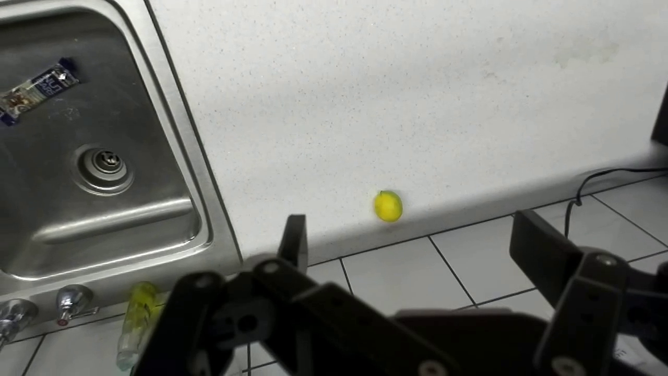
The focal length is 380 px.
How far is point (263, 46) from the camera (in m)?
0.581
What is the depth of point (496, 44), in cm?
66.3
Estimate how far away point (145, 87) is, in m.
0.577
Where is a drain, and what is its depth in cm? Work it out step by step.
Pixel: (103, 173)
Edge pixels: (100, 193), (106, 149)
Apparent size = √((106 - 100)² + (193 - 149)²) = 44 px
True size ≈ 9.2 cm
Distance = focal length × true size / apparent size = 380 × 9.2 / 44 = 79.5 cm
